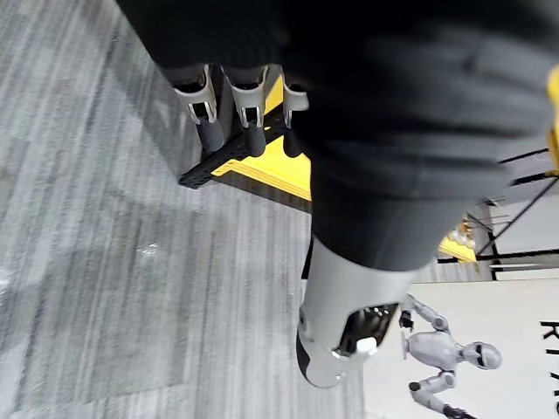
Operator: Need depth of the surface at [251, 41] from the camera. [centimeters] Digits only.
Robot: 6.2
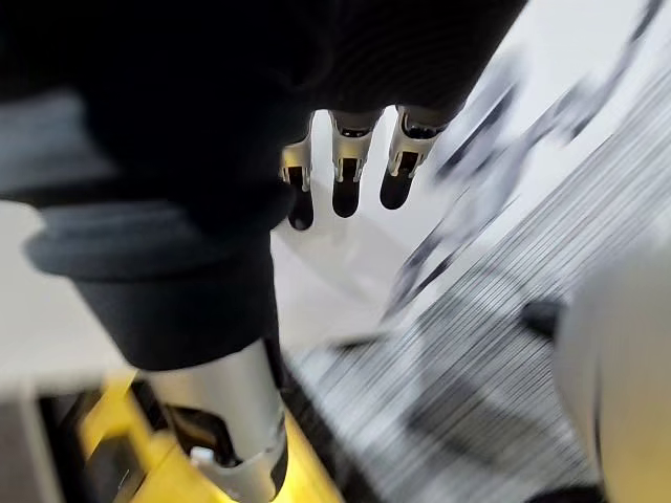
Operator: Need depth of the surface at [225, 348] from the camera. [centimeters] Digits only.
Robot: 6.4
